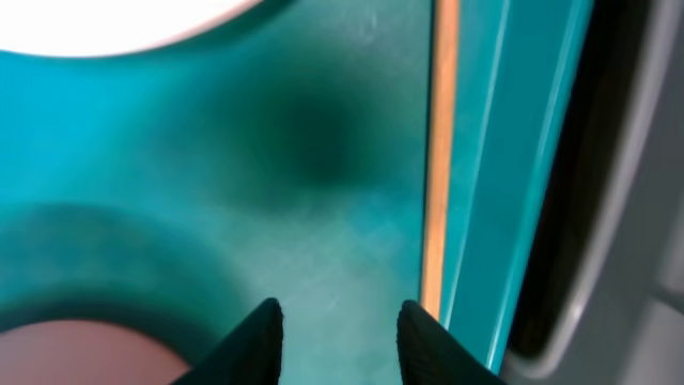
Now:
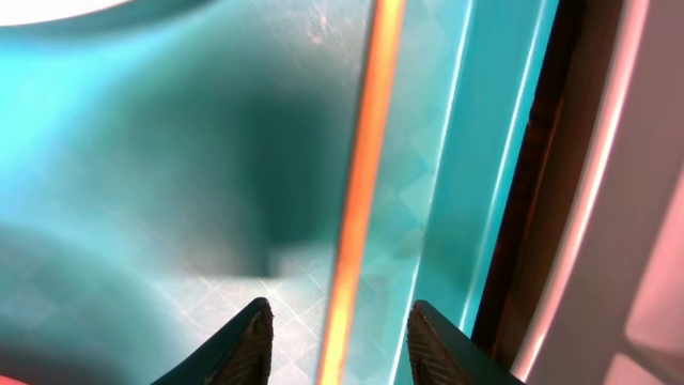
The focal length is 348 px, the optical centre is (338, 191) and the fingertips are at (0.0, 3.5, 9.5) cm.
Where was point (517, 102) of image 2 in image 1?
[553, 95]
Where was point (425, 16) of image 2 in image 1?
[471, 11]
